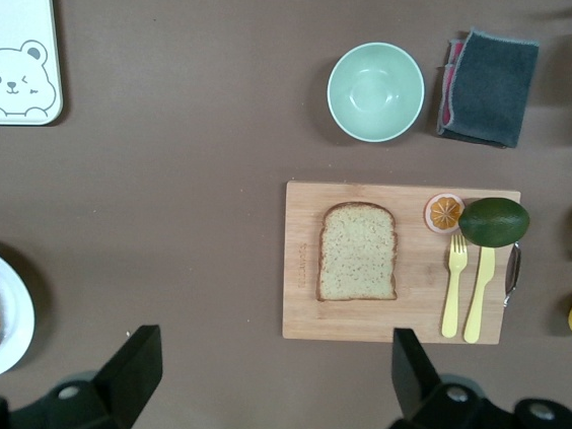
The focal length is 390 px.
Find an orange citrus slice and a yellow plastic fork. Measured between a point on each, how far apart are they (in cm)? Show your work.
Orange citrus slice: at (442, 210), depth ≈ 54.9 cm
Yellow plastic fork: at (458, 258), depth ≈ 55.6 cm
Offset across the image ≈ 7.3 cm
Depth offset = 55.6 - 54.9 = 0.7 cm
Total distance = √(offset across the image² + depth offset²) = √(7.3² + 0.7²) = 7.3 cm
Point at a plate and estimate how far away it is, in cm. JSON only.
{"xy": [12, 296], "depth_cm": 56.9}
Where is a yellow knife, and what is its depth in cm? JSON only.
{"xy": [488, 254], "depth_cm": 56.1}
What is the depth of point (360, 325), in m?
0.588
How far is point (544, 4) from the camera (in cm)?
51.7
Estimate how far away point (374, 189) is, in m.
0.550
